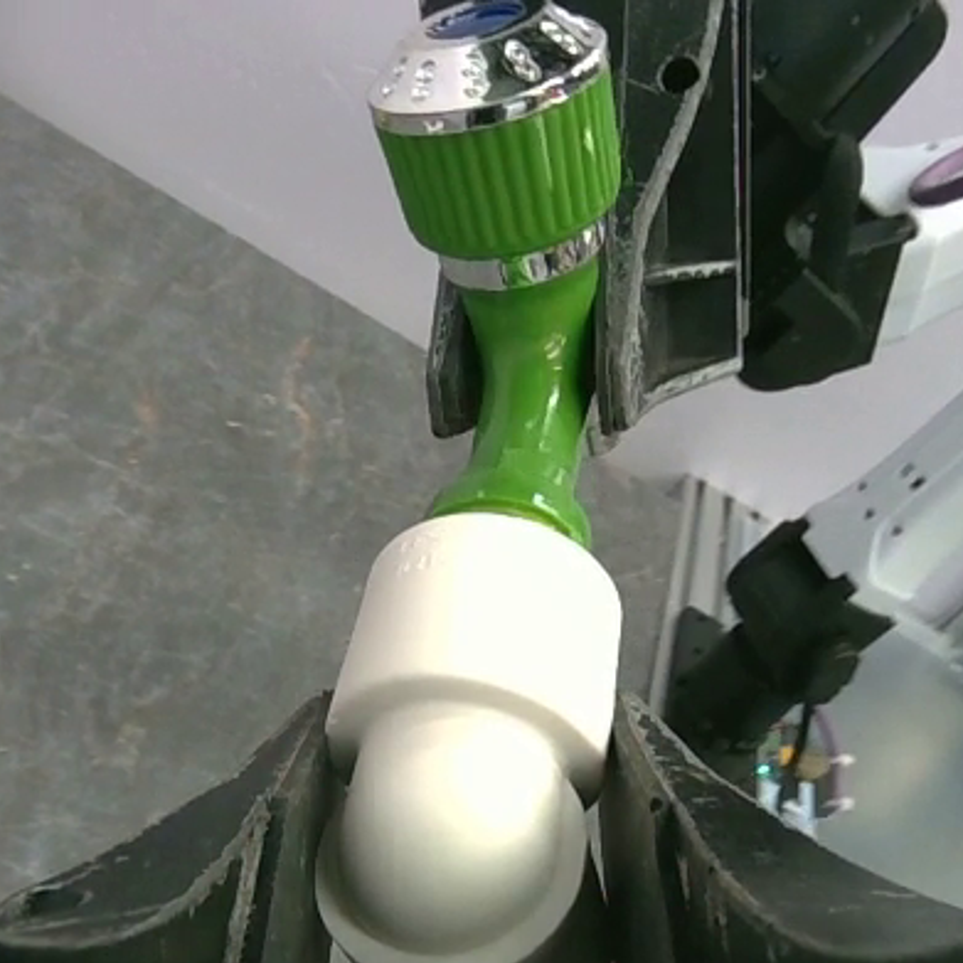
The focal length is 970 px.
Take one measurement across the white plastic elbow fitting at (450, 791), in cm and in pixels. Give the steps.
Actual size ≈ 3.1 cm
Opposite edges: (348, 788), (595, 797)
Size in the image = √((595 − 348)² + (797 − 788)²) = 247 px
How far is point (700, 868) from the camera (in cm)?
9.1
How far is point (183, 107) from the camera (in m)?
0.80
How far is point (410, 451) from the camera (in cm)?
70.7
